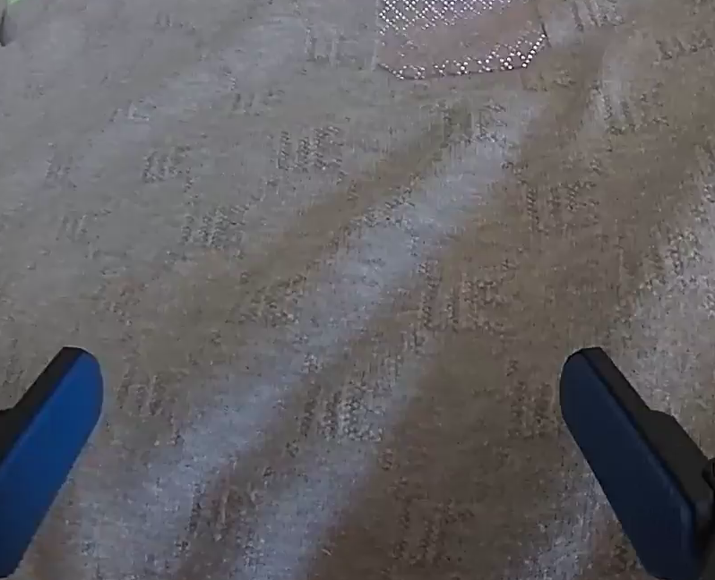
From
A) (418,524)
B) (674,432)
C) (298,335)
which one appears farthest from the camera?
(298,335)

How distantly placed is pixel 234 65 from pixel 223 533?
0.650ft

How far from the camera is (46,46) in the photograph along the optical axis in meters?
0.292

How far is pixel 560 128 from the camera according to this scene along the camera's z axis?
178mm

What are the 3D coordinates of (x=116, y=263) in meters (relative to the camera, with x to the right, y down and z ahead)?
(-0.090, -0.008, 0.194)

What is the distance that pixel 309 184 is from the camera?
7.78 inches

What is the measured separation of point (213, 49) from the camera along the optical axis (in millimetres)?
247

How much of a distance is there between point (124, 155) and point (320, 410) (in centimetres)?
14.3

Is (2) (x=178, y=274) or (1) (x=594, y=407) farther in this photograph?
(2) (x=178, y=274)

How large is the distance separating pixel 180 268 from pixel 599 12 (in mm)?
205

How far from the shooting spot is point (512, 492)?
131mm

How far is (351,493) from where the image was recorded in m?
0.144

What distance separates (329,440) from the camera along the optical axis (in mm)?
153

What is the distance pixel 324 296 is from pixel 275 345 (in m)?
0.022

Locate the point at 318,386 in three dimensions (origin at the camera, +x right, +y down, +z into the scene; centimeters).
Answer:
(-1.1, 2.9, 16.1)

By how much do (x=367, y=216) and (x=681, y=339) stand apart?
0.355ft

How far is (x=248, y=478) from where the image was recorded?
153 millimetres

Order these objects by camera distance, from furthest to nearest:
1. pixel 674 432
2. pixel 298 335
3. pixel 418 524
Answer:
pixel 298 335, pixel 418 524, pixel 674 432

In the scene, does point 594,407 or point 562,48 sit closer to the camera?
point 594,407

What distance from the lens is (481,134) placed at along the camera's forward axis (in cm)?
19.0

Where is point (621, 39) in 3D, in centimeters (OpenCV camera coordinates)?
(11.1, -9.8, 19.1)

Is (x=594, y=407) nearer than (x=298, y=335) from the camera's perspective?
Yes

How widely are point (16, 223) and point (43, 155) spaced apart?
42 mm
